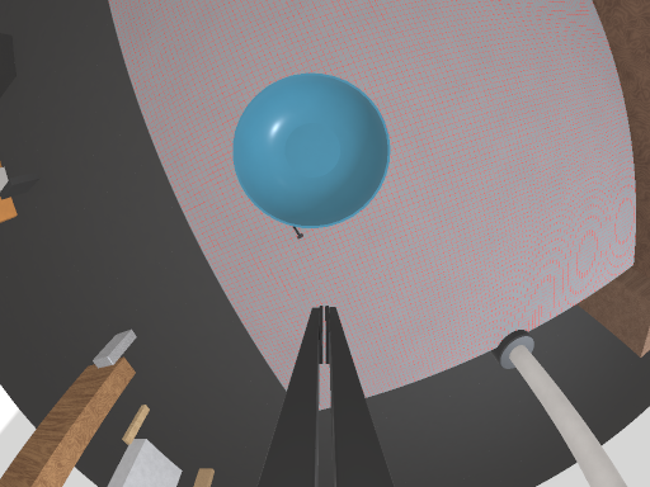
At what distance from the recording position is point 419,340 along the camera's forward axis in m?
0.505

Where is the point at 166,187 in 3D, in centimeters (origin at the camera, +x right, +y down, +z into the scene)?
(-70.6, -25.2, 121.1)

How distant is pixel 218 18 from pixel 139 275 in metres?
1.383

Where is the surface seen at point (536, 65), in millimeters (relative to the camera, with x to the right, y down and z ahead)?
(347, -292, 350)

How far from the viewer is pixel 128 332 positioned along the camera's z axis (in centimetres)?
142.1

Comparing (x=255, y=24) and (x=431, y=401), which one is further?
(x=431, y=401)

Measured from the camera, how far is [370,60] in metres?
0.362

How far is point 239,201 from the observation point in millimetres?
425

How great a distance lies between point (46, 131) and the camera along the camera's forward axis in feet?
3.562

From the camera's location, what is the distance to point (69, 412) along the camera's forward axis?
3.463 ft

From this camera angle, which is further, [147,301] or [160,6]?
[147,301]

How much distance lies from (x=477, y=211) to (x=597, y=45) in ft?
1.485

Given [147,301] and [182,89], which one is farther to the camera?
[147,301]

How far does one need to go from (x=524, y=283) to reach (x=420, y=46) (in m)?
0.441

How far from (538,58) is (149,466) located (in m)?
3.057

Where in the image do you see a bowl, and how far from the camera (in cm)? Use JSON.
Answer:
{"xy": [311, 150], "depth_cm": 40.0}

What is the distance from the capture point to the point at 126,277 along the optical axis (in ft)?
4.439

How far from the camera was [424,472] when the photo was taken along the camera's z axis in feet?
6.370
